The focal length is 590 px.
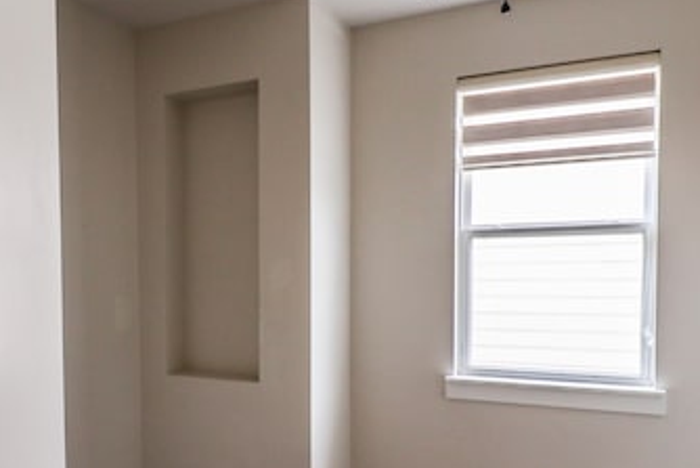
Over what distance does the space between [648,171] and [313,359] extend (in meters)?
1.68

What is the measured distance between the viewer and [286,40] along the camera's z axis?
282 centimetres

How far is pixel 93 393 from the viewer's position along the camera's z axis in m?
2.71

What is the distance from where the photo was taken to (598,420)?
2631mm

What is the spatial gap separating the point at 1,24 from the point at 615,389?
2586 mm

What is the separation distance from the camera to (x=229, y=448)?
110 inches

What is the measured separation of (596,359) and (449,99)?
139 centimetres

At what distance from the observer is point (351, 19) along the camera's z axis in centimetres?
309

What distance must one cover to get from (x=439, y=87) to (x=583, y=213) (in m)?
0.90

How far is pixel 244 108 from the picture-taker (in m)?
3.09

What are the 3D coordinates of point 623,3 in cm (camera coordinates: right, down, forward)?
(114, -96, 275)

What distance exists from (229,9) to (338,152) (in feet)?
2.79

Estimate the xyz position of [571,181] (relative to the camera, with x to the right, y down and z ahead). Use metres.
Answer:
(0.99, -0.22, 2.82)

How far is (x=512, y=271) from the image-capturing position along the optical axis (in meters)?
2.88

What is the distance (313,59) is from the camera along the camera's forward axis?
2798 mm

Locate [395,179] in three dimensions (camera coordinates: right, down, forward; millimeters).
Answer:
(213, -260, 3055)

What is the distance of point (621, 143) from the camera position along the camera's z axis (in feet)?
8.96

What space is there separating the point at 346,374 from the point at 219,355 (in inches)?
27.1
